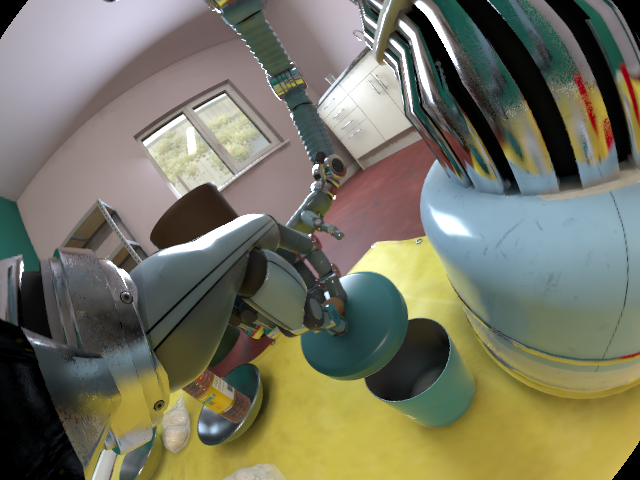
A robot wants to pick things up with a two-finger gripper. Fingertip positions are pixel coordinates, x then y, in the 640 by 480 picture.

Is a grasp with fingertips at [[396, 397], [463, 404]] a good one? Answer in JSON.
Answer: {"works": true}

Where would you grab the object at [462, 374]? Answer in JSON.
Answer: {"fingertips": [[419, 389], [424, 425]]}

